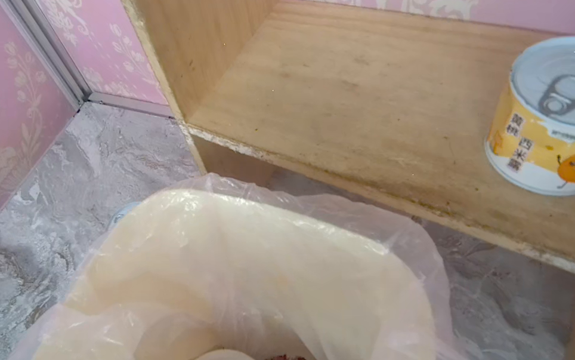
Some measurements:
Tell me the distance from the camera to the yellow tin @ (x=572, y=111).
26.1 centimetres
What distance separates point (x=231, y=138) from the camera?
36.3 centimetres
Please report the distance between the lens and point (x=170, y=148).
66.1 centimetres
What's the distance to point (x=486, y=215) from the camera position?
29.6 centimetres
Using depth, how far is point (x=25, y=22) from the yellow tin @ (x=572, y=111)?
77.8 centimetres
